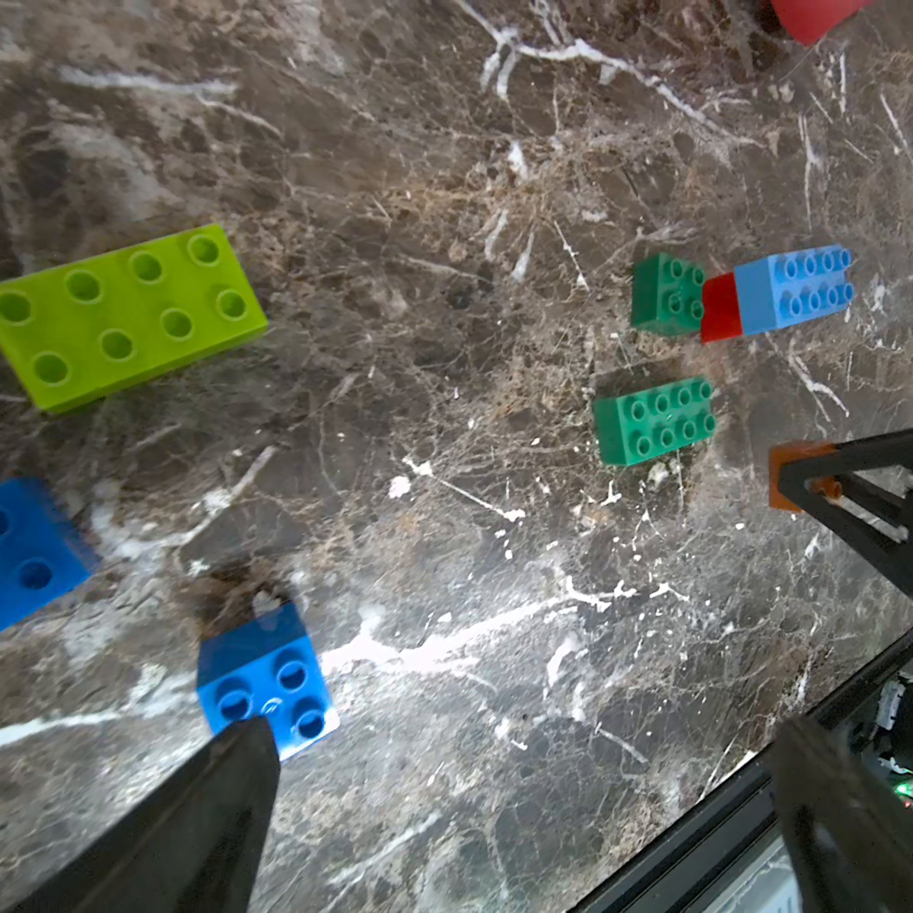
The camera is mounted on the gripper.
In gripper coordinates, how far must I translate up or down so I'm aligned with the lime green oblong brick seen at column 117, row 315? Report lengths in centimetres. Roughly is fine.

up by 6 centimetres

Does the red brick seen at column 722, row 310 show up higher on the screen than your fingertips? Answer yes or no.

yes

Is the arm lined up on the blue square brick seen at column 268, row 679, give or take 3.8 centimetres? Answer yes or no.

no

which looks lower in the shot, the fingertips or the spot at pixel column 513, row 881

the spot at pixel column 513, row 881

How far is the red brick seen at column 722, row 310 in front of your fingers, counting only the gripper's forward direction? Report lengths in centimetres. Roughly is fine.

roughly 21 centimetres

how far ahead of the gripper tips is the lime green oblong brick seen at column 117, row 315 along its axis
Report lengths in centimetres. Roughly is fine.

roughly 9 centimetres

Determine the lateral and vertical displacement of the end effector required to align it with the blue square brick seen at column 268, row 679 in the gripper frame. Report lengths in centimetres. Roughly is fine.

left by 7 centimetres, down by 4 centimetres

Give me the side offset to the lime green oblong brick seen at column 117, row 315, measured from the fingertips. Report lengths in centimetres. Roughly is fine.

left by 11 centimetres

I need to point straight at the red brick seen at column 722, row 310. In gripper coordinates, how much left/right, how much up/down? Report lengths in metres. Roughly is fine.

right by 0.11 metres, up by 0.03 metres

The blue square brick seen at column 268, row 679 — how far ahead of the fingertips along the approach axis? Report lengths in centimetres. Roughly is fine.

roughly 5 centimetres

